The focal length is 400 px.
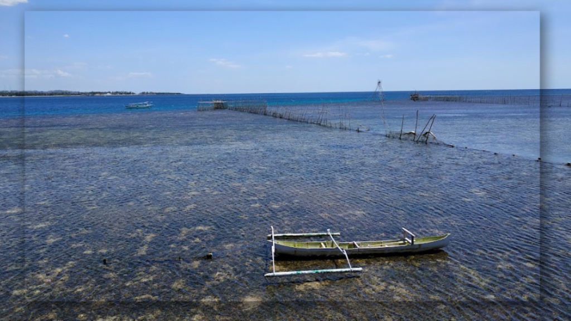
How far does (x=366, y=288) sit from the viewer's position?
9.49 meters

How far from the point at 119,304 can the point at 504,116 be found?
5760 cm

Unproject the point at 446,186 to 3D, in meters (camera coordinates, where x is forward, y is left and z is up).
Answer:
(18.39, -7.36, -1.18)

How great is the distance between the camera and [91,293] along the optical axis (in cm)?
940

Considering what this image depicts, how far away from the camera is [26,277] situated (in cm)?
1020

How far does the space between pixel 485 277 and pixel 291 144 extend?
23.7 meters

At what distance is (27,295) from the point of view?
9.38 metres

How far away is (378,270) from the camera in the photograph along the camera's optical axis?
1040 cm

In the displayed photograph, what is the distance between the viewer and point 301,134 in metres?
39.5

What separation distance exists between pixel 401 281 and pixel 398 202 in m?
6.57

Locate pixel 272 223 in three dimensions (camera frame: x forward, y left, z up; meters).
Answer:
(13.82, 0.43, -2.15)

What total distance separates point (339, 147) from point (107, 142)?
20292 millimetres

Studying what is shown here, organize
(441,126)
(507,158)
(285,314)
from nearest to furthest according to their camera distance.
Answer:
(285,314), (507,158), (441,126)

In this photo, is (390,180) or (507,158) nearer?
(390,180)

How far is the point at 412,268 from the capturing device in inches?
413

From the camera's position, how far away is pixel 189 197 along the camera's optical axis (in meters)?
17.0

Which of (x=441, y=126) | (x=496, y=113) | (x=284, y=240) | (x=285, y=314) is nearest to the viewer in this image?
(x=285, y=314)

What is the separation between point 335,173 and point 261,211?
7385mm

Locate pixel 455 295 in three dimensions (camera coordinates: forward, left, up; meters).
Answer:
(9.16, -3.86, -3.06)

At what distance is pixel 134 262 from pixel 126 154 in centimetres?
1925

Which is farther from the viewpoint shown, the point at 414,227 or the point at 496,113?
the point at 496,113

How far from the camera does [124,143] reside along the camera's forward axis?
1359 inches

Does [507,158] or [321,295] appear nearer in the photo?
[321,295]
